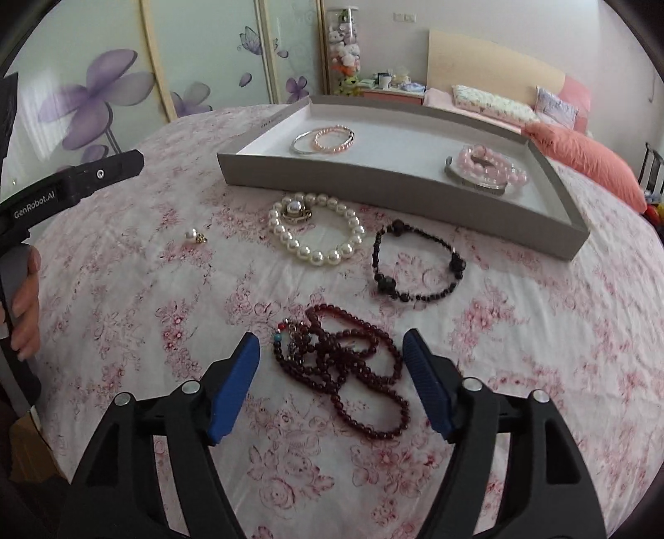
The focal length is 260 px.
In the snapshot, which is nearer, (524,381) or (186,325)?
(524,381)

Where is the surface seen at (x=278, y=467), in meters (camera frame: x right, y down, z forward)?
(-0.024, 0.088, 0.087)

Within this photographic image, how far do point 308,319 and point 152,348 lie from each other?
0.332ft

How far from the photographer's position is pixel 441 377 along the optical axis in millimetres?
77

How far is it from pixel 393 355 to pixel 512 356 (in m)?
0.070

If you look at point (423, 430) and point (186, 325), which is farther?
point (186, 325)

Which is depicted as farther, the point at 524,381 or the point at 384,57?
the point at 384,57

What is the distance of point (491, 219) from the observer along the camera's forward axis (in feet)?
0.509

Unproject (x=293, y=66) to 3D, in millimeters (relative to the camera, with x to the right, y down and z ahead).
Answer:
(-273, -1430, 1379)

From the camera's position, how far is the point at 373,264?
0.150 m

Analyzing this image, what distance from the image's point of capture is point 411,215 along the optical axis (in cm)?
18.3

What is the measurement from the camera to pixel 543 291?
13.3 centimetres

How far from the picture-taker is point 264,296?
0.145m

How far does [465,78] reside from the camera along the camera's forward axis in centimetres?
137.7

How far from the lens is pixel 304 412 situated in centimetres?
10.3

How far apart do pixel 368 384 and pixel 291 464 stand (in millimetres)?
53

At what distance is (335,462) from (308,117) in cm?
38.9
